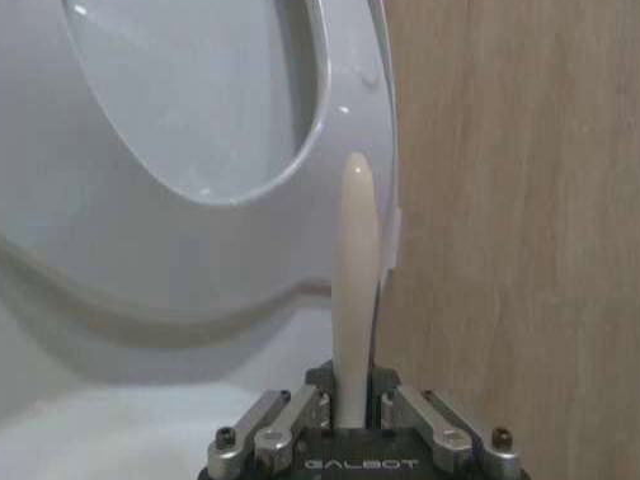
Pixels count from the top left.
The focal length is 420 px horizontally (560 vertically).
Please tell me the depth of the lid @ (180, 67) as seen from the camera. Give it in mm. 371 millimeters or so.
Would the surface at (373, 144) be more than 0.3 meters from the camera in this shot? Yep.
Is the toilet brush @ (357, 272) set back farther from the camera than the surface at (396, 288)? Nope.
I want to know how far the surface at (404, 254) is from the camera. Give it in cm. Depth: 76.4 centimeters.
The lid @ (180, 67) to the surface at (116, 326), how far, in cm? Close to 17.9 centimeters.
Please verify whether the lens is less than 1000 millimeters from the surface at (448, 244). Yep.
